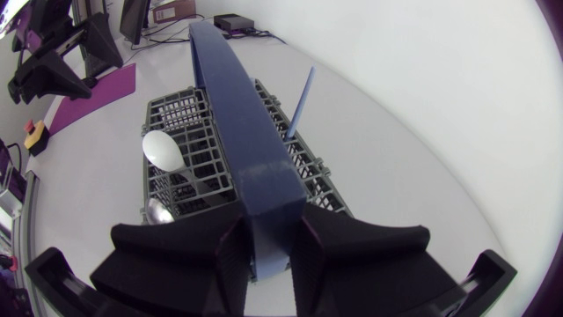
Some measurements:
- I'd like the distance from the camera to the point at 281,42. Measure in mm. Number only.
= 721
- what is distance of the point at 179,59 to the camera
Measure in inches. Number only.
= 22.3
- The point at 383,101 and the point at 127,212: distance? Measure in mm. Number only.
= 616
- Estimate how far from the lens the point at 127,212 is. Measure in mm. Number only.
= 228
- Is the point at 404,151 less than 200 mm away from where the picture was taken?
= no
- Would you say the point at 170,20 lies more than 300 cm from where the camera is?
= no
